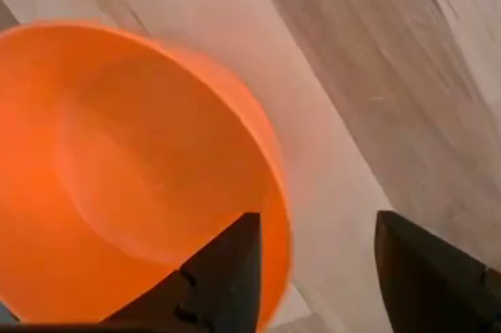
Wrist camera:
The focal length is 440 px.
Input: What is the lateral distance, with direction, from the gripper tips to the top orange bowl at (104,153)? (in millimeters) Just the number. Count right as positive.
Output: -83
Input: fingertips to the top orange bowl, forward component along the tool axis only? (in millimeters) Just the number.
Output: 69
